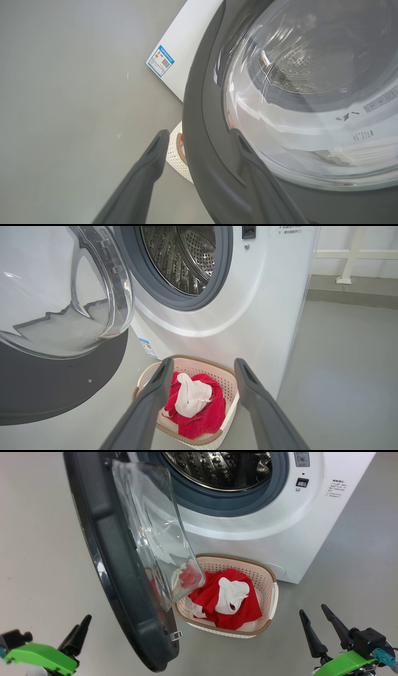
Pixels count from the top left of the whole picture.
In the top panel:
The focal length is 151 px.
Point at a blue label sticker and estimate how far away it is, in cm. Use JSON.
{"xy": [161, 60], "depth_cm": 54.4}
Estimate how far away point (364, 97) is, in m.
0.37
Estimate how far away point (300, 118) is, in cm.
48.1
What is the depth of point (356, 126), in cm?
40.9
